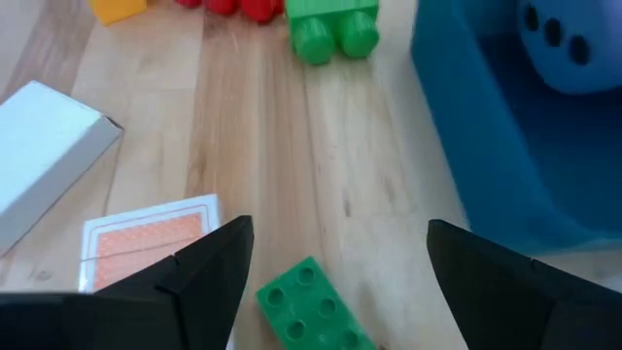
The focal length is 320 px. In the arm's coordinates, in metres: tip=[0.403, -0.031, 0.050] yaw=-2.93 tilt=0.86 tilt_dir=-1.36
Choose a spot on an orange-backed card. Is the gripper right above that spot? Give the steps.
Orange-backed card: pixel (147, 242)
Going straight down, the gripper lands at: (333, 271)
Gap right in the image ≈ -0.091 m
Gap up in the image ≈ 0.009 m
Image right, in the arm's axes = (cos(yaw), sin(yaw)) = (cos(-2.93), sin(-2.93)) = (-0.978, -0.210)
Image up, in the arm's axes = (-sin(yaw), cos(yaw)) = (0.210, -0.978)
Move = gap right × image right + gap up × image up = -0.091 × (-0.978, -0.210) + 0.009 × (0.210, -0.978) = (0.091, 0.010) m
Target = tip + move = (0.403, -0.031) + (0.091, 0.010) = (0.494, -0.021) m
Distance to move = √(0.091² + 0.010²) = 0.092 m
Lined up (within 0.02 m)? 0.092 ≥ 0.02, so no
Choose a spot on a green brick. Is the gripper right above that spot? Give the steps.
Green brick: pixel (313, 310)
Going straight down, the gripper lands at: (333, 271)
Gap right in the image ≈ -0.010 m
Gap up in the image ≈ -0.020 m
Image right, in the arm's axes = (cos(yaw), sin(yaw)) = (cos(-2.93), sin(-2.93)) = (-0.978, -0.210)
Image up, in the arm's axes = (-sin(yaw), cos(yaw)) = (0.210, -0.978)
Move = gap right × image right + gap up × image up = -0.010 × (-0.978, -0.210) + (-0.020) × (0.210, -0.978) = (0.006, 0.022) m
Target = tip + move = (0.403, -0.031) + (0.006, 0.022) = (0.409, -0.009) m
Distance to move = √(0.006² + 0.022²) = 0.023 m
Lined up (within 0.02 m)? 0.023 ≥ 0.02, so no
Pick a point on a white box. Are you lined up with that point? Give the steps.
White box: pixel (44, 166)
Going straight down, the gripper lands at: (333, 271)
Gap right in the image ≈ -0.157 m
Gap up in the image ≈ 0.050 m
Image right, in the arm's axes = (cos(yaw), sin(yaw)) = (cos(-2.93), sin(-2.93)) = (-0.978, -0.210)
Image up, in the arm's axes = (-sin(yaw), cos(yaw)) = (0.210, -0.978)
Move = gap right × image right + gap up × image up = -0.157 × (-0.978, -0.210) + 0.050 × (0.210, -0.978) = (0.164, -0.016) m
Target = tip + move = (0.403, -0.031) + (0.164, -0.016) = (0.567, -0.047) m
Distance to move = √(0.164² + (-0.016)²) = 0.165 m
Lined up (within 0.02 m)? 0.165 ≥ 0.02, so no
